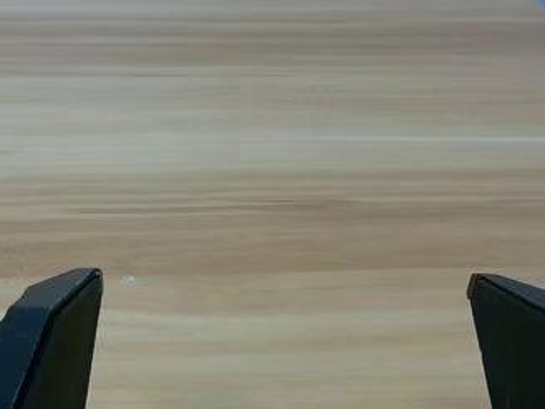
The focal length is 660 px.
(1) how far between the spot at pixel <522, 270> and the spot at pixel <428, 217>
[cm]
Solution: 4.3 centimeters
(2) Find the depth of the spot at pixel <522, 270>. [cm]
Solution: 24.5 centimeters
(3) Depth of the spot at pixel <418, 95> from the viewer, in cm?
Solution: 35.3 centimeters
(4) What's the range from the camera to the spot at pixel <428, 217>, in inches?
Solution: 10.6 inches
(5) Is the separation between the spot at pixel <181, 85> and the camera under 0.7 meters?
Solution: Yes
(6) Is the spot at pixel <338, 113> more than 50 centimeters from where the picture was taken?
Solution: No
